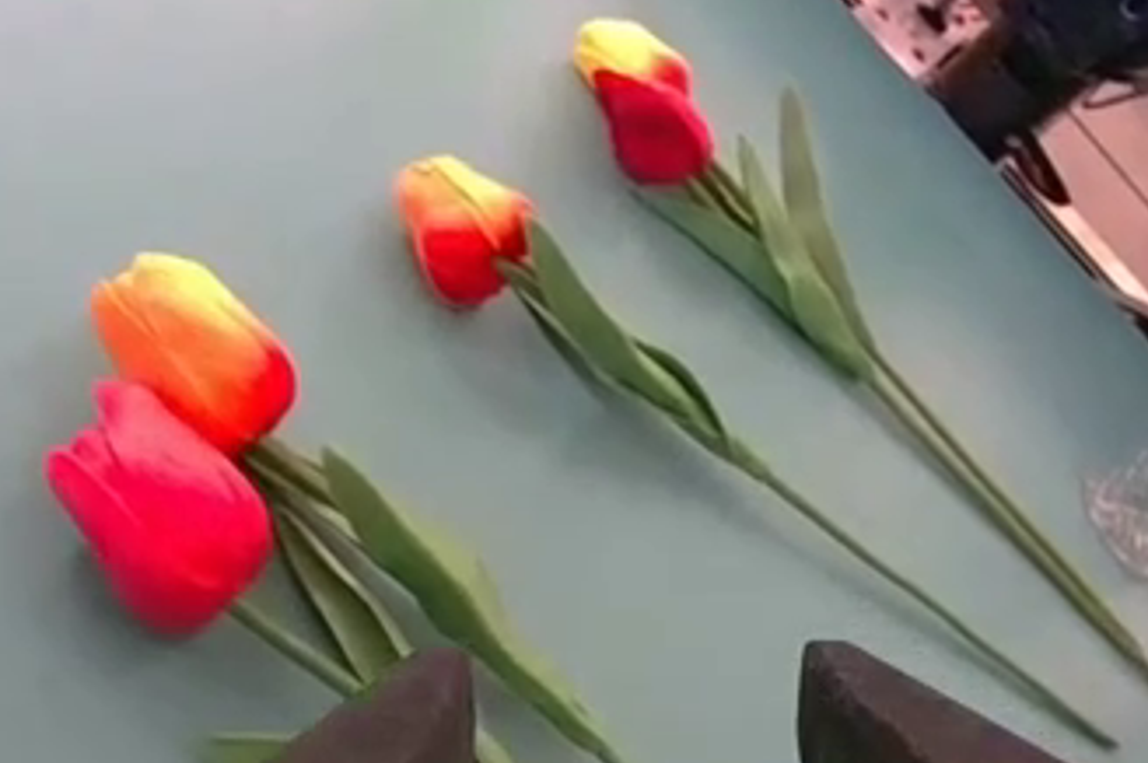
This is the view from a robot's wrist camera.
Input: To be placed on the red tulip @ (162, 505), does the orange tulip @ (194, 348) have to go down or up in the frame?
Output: Down.
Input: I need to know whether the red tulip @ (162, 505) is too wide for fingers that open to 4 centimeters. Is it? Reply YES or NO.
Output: NO.
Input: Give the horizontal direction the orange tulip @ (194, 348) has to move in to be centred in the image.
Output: Right.
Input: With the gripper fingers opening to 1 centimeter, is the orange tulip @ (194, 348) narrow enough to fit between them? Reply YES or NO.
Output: NO.
